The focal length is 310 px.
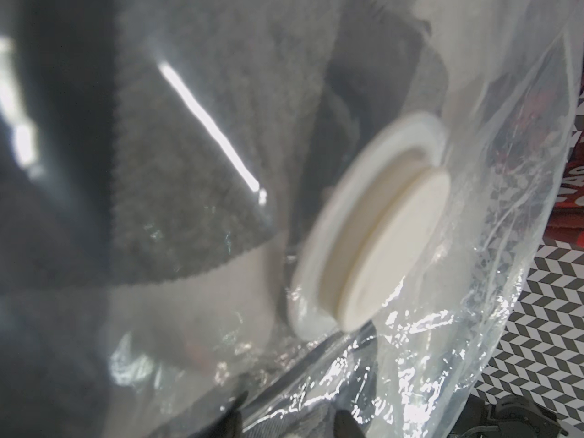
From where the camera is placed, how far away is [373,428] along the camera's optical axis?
0.166 m

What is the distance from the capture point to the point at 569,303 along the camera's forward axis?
62.1 centimetres

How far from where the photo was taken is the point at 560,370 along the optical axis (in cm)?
65.0

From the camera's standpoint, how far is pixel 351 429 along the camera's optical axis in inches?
3.17

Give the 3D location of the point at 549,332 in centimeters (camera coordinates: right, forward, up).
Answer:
(48.5, 64.9, -20.5)

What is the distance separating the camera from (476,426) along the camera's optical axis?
1.507 feet

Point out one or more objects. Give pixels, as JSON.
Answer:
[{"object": "round white valve cap", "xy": [376, 254]}]

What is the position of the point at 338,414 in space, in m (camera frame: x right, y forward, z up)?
(0.012, 0.086, -0.051)

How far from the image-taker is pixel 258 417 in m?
0.095

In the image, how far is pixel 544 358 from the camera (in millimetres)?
661

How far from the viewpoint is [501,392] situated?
72.0 cm
